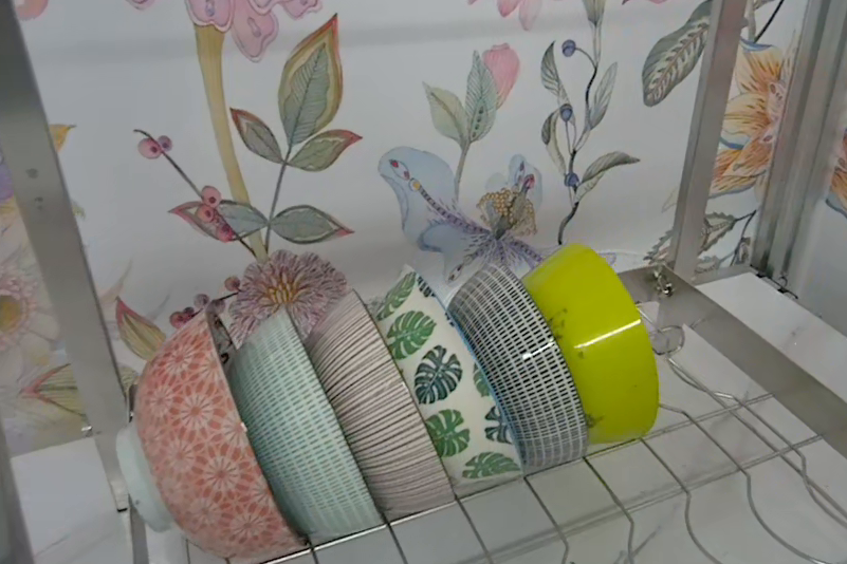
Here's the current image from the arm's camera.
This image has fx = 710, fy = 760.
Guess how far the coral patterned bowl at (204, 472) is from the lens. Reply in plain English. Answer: Roughly 11.4 inches from the viewpoint.
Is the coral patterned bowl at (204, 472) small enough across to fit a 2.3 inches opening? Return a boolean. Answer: True
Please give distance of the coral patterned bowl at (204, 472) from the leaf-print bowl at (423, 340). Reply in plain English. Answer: I get 4.2 inches.
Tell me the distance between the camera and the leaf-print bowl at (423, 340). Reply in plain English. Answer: I'd estimate 13.2 inches.
